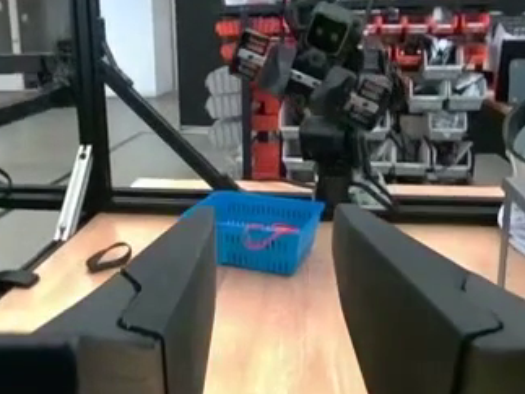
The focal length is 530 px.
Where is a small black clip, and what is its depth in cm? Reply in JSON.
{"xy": [98, 264], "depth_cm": 63.0}
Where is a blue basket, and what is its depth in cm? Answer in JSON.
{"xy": [260, 232], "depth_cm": 59.6}
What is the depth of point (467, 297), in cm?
6.6
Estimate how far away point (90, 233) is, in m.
0.74
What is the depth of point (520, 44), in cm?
213.6
